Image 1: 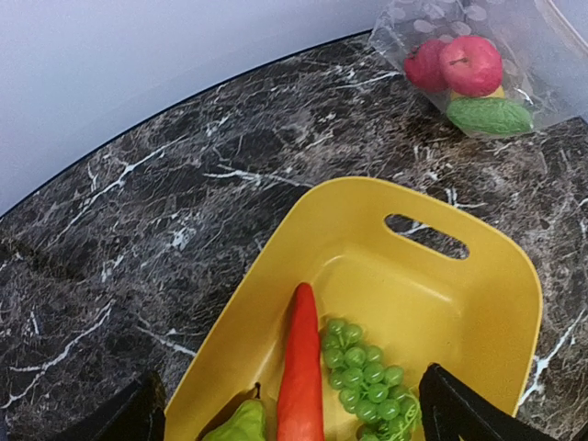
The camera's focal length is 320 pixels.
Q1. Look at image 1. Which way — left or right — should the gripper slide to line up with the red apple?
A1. Right

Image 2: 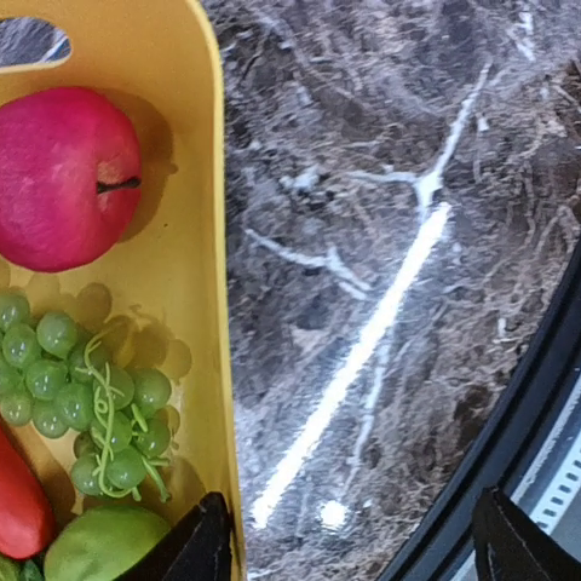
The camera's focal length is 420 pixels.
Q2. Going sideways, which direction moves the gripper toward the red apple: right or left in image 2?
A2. Left

